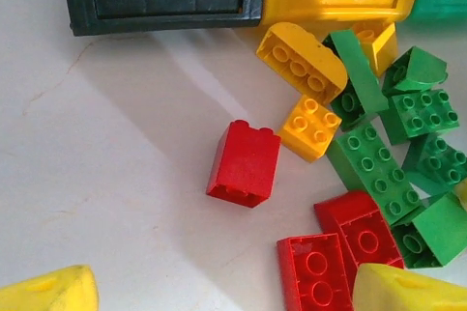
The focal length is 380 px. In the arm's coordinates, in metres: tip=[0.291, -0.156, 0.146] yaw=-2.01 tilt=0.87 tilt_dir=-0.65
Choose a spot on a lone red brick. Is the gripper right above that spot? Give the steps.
Lone red brick: at (244, 163)
Going straight down, the gripper lands at: (168, 294)
Error right in the image ~ 0.036 m
Error up in the image ~ 0.068 m
Image right, in the arm's axes = (cos(yaw), sin(yaw)) = (cos(-2.01), sin(-2.01)) = (-0.425, -0.905)
Image up, in the arm's axes = (-sin(yaw), cos(yaw)) = (0.905, -0.425)
Move = error right * image right + error up * image up = 0.036 * (-0.425, -0.905) + 0.068 * (0.905, -0.425) = (0.046, -0.061) m
Goal = tip + move = (0.291, -0.156) + (0.046, -0.061) = (0.337, -0.217) m
Distance to move = sqrt(0.046**2 + (-0.061)**2) = 0.076 m
Lined up (within 0.02 m)? 0.076 >= 0.02, so no
